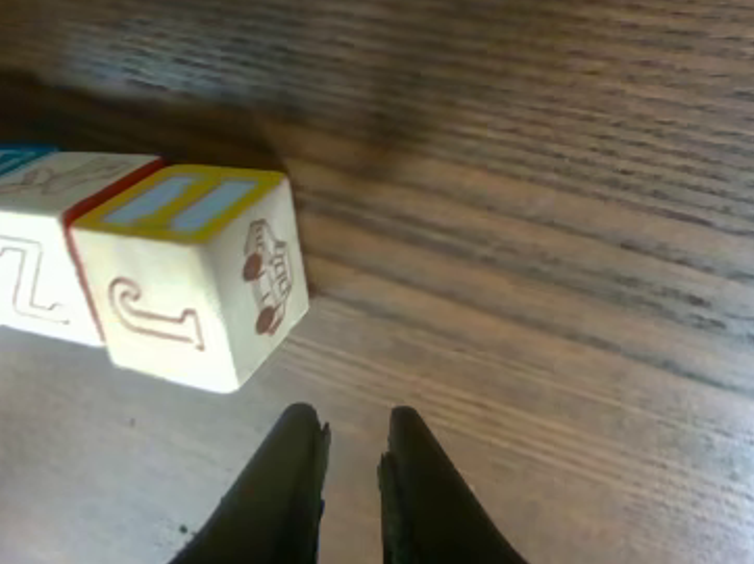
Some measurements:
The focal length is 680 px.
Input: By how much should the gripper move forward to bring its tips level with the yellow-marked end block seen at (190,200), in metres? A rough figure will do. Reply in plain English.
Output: The yellow-marked end block seen at (190,200) lies ahead of the gripper tips, along the gripper axis, by 0.04 m.
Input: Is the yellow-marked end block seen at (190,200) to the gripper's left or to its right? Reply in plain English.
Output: To reach the yellow-marked end block seen at (190,200), the hand has to go left.
